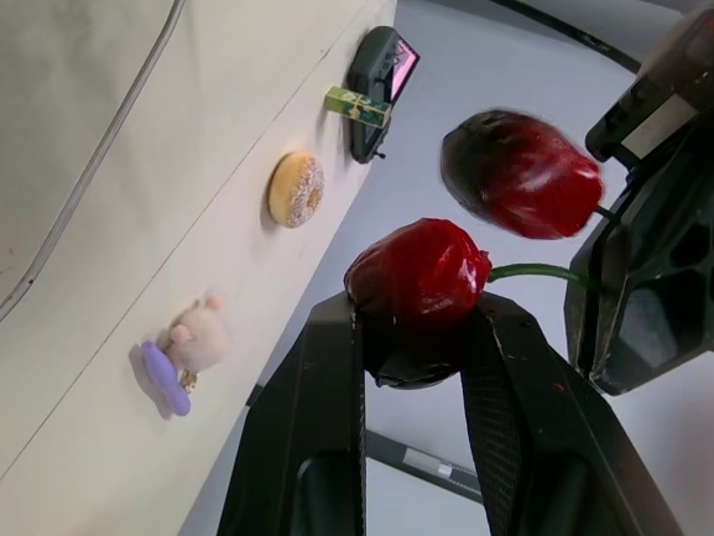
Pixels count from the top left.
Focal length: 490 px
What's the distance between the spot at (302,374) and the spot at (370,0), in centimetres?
58
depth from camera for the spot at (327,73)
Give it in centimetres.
50
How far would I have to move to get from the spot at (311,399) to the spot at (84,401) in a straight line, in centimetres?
28
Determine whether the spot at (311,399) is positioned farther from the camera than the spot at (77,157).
No
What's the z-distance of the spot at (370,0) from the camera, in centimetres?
55
